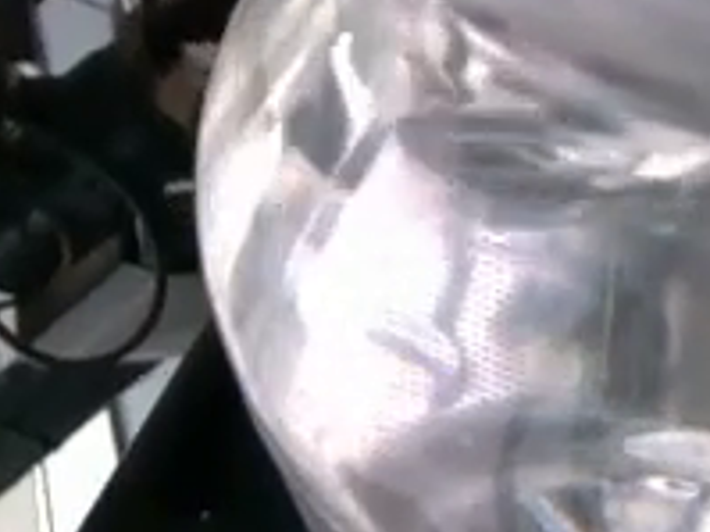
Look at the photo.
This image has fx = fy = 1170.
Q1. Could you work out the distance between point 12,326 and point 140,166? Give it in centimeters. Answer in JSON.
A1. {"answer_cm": 9.5}

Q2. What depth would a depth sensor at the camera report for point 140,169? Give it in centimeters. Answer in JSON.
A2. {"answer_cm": 52.8}

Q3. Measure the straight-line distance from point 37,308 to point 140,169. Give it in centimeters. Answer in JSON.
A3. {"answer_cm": 8.0}

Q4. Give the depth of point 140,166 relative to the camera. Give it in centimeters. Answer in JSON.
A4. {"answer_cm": 52.7}

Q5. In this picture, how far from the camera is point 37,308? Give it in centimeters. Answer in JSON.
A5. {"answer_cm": 55.1}

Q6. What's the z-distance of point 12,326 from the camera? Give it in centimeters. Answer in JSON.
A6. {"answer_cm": 55.4}

